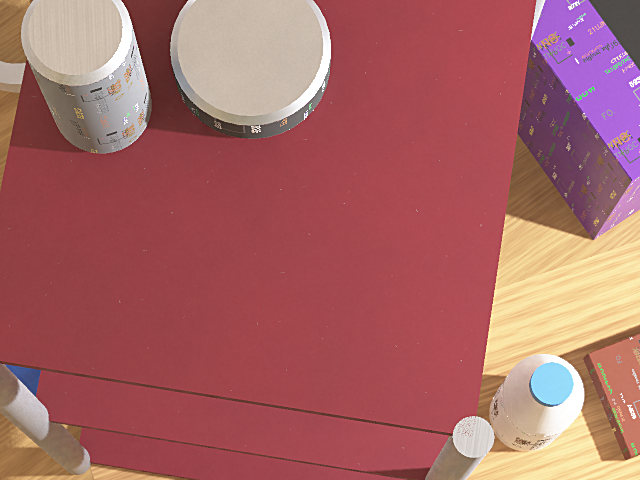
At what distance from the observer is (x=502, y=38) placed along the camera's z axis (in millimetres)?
1098

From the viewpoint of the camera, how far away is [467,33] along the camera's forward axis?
1.099 m

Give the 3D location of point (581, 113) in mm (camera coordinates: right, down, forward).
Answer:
(186, -90, 1432)

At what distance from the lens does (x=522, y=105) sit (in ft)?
5.126

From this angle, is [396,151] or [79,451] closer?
[396,151]

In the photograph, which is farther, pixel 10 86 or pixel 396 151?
pixel 10 86

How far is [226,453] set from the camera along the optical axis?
156.0 cm

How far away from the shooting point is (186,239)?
1.073 metres

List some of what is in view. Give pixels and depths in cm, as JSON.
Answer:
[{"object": "bottle", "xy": [536, 402], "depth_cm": 142.9}]

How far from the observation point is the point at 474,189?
3.543ft

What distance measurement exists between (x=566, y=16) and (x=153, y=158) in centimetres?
46.3

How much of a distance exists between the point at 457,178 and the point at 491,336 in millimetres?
526

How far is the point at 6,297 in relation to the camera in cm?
106.5

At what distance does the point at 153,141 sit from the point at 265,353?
0.428ft

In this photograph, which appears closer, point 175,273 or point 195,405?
point 175,273

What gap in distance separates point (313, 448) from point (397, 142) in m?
0.293

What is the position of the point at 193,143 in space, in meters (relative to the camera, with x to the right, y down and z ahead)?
(-0.068, -0.052, 1.084)

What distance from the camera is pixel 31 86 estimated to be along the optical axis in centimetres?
109.0
